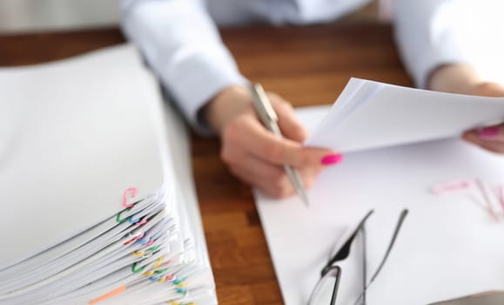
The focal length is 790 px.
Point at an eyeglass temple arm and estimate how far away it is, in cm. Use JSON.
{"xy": [391, 243], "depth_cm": 60.3}
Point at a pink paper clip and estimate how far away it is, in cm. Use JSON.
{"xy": [452, 186], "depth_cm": 65.3}
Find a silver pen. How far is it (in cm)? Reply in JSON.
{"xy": [275, 129], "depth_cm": 65.4}
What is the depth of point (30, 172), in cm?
57.7
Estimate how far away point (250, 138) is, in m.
0.651
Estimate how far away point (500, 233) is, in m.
0.614
